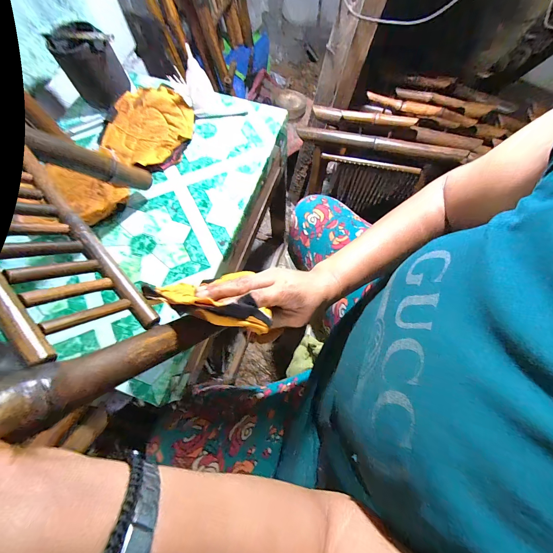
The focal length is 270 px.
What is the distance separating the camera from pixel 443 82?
636 millimetres

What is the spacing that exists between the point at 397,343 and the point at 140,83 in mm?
671

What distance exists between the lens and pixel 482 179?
27.0cm

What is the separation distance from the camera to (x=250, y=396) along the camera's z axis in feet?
1.474

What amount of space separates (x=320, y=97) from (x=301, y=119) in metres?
0.220

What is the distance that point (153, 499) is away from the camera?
0.129m

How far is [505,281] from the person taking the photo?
0.570 ft

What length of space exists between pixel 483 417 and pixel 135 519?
0.579 feet

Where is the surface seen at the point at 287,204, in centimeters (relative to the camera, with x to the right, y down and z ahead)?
(4.7, -29.8, 110.8)

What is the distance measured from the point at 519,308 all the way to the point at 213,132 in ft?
1.692

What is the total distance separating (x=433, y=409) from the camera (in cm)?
16.8

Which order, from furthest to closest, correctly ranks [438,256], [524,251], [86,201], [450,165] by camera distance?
[450,165] → [86,201] → [438,256] → [524,251]

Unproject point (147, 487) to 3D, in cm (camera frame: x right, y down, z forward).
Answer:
(-6.4, 10.5, 13.3)

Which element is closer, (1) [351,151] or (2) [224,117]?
(2) [224,117]

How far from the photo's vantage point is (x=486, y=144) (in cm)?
59.8

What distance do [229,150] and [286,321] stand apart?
0.353 meters

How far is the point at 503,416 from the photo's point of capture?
13.4 cm

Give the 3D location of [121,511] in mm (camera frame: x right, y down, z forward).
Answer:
(-66, 100, 114)

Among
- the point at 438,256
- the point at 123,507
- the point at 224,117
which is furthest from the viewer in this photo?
the point at 224,117

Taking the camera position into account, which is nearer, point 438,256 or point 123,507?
point 123,507

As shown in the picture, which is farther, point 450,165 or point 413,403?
point 450,165

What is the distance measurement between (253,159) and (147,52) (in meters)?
0.586

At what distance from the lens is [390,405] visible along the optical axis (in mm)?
196
